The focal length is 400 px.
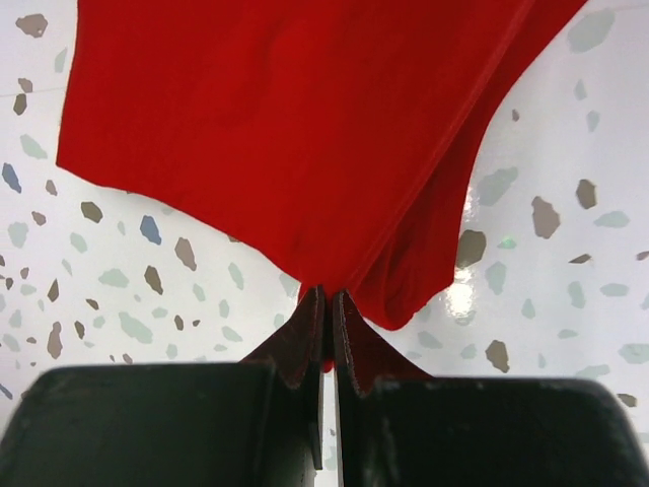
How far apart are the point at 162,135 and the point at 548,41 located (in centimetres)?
19.4

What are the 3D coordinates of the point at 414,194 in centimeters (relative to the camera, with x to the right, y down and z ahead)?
(3.9, -2.6, 19.0)

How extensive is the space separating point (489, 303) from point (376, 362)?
14.8cm

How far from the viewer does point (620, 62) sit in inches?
6.68

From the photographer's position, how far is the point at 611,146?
0.18 metres

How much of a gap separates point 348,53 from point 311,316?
0.418 feet

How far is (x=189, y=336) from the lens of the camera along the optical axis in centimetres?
25.6

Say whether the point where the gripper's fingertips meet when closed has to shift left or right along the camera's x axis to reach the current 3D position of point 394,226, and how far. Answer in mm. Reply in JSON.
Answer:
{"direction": "right", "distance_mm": 32}

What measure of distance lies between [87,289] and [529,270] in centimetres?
27.2

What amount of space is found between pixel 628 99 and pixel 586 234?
61mm

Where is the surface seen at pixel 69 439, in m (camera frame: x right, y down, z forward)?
(-0.020, 0.015, 0.030)

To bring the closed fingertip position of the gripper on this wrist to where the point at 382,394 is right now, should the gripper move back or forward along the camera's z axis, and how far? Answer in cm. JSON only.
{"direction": "back", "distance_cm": 11.4}

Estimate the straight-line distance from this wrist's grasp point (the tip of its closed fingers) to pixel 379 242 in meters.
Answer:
0.05

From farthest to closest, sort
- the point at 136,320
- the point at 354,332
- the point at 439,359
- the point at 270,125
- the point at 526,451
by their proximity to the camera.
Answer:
the point at 136,320, the point at 439,359, the point at 270,125, the point at 354,332, the point at 526,451

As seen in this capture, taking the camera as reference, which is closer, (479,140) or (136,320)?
(479,140)

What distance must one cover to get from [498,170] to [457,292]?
6.5 centimetres

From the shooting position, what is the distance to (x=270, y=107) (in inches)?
7.81

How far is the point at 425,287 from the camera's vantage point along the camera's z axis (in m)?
0.21

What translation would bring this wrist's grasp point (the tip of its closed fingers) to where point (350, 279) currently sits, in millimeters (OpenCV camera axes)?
(10, -4, 41)

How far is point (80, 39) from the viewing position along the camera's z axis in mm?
210

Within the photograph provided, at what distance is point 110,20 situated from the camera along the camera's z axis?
8.03 inches

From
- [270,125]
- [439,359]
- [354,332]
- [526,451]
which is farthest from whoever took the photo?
[439,359]

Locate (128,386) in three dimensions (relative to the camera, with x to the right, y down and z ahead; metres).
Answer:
(-0.017, 0.011, 0.033)

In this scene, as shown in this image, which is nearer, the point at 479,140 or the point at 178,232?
the point at 479,140

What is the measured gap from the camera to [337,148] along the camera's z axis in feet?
0.63

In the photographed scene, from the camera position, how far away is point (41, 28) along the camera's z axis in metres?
0.22

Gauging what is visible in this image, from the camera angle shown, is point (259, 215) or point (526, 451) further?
point (259, 215)
